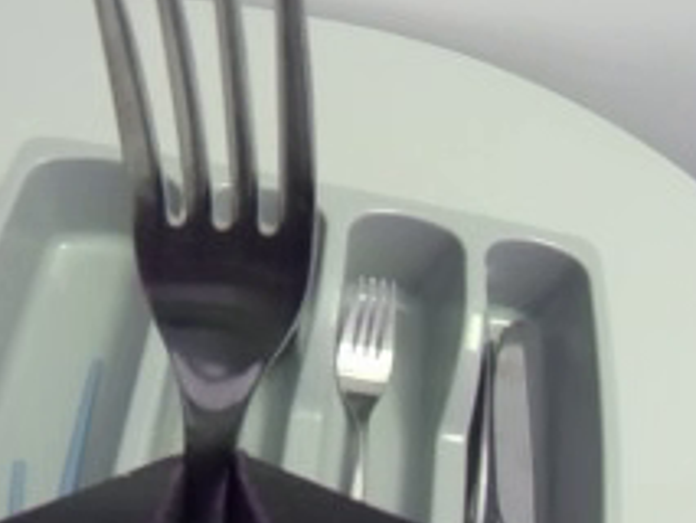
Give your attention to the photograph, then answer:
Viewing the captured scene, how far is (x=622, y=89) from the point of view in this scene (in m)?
0.58

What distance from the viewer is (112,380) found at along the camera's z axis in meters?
0.32

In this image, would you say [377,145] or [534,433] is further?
[377,145]

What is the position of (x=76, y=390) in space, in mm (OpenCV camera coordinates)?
(-122, 59, 318)

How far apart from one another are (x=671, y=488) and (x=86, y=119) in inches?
15.42

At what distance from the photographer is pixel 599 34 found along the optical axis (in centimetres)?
53.5

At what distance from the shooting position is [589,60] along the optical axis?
557 millimetres

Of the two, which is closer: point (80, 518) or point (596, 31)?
point (80, 518)

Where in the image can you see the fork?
(227, 289)

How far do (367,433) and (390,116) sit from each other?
218 millimetres

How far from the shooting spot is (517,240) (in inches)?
13.76

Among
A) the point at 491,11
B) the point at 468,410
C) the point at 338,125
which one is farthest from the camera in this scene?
the point at 491,11

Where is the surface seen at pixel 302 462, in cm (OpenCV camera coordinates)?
(-1.8, 8.3, 29.9)

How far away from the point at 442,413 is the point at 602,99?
0.37 metres

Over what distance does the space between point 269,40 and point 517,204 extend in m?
0.20

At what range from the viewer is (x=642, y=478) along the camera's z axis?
13.96 inches

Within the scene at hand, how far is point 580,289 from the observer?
350 millimetres

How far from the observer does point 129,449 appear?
0.26 meters
